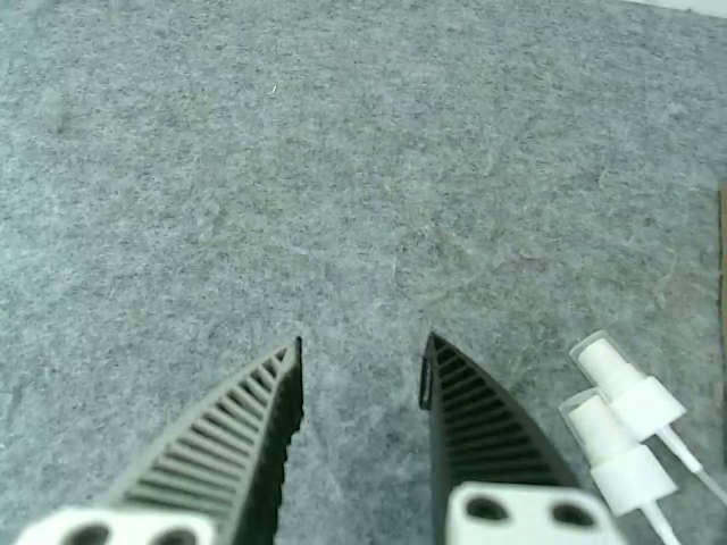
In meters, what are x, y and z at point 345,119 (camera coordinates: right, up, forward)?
(-0.008, 0.072, 0.235)

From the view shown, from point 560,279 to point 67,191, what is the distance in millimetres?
205

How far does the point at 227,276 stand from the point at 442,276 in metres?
0.084

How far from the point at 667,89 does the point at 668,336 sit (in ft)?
0.424

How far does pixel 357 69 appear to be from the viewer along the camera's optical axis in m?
0.248

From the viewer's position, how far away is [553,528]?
0.070 metres

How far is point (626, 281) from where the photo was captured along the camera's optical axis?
0.666 ft

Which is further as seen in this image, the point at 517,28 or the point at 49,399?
the point at 517,28

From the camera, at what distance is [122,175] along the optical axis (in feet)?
0.717

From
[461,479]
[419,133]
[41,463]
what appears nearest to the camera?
[461,479]

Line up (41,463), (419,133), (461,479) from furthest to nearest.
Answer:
1. (419,133)
2. (41,463)
3. (461,479)

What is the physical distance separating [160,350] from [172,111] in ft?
0.372

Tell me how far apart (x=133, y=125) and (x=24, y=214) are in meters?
0.059

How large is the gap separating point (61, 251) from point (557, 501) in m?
0.199

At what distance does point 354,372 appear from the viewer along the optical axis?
18.4 centimetres

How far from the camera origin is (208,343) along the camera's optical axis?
18.8 centimetres

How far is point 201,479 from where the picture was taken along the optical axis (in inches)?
3.32

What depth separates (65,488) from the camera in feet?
0.542

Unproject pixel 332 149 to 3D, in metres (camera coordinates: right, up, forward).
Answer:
(-0.014, 0.057, 0.227)

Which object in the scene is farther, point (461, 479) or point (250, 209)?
point (250, 209)

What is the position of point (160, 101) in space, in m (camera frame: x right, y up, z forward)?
(-0.093, 0.081, 0.237)

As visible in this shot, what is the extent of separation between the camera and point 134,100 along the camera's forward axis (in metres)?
0.236
